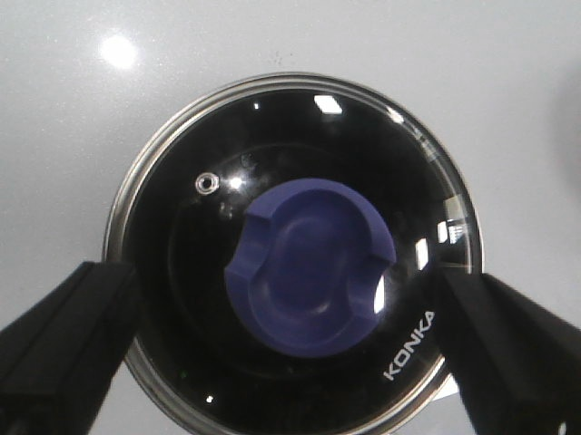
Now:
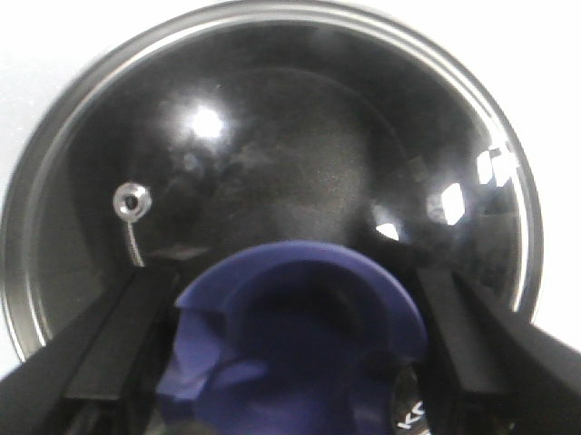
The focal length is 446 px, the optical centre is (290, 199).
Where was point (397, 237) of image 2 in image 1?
hidden
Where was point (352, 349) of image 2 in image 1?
[345, 240]
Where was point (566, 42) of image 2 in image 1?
[495, 131]
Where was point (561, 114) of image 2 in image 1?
[500, 181]
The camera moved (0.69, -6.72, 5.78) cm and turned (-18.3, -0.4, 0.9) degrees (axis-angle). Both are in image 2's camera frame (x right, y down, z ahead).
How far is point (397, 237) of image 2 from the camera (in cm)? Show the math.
Match in image 1: hidden, so can't triangulate
Estimated depth ≈ 20.9 cm
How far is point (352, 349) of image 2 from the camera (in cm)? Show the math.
Match in image 1: (345, 240)
Lens distortion: small
Corrected for the turn = (345, 240) rotated by (18.3, 0.4, -0.9) degrees = (349, 95)
Parallax in y = 95 - 349 = -254 px
Pixels from centre = 95 - 199 = -104 px
Depth = (focal length × move down - pixels from centre × move ahead) / parallax = (446 × (-6.72) - (-104) × 5.78) / (-254) = (-2997.12 - (-601.12)) / (-254) = -2396 / (-254) = 9.4 cm
